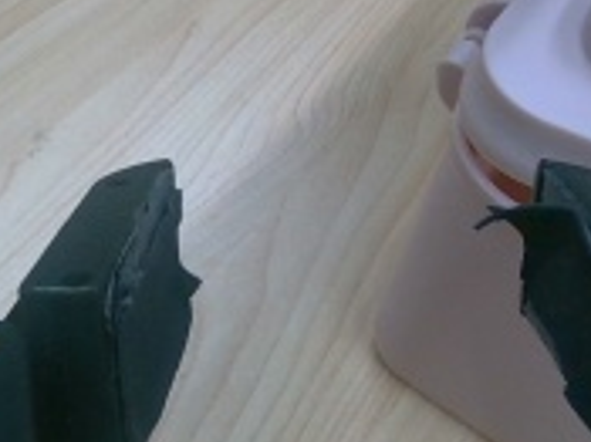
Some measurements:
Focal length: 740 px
How far off is the spot at (x=403, y=106) from whoever took this picture? No need to be exact.
Answer: 34 centimeters.
The spot at (x=5, y=28) or the spot at (x=467, y=254): which one is farther away from the camera?
Answer: The spot at (x=5, y=28).
the depth at the spot at (x=562, y=140)? No need to be exact.
Answer: 15 centimeters.
what depth is the spot at (x=363, y=42) at
No need to be exact.
Answer: 36 centimeters.
Depth reading at the spot at (x=325, y=433)? No need to be exact.
Answer: 26 centimeters.
Estimate the distance between the camera and the spot at (x=59, y=197). No need to be exact.
Answer: 30 centimeters.
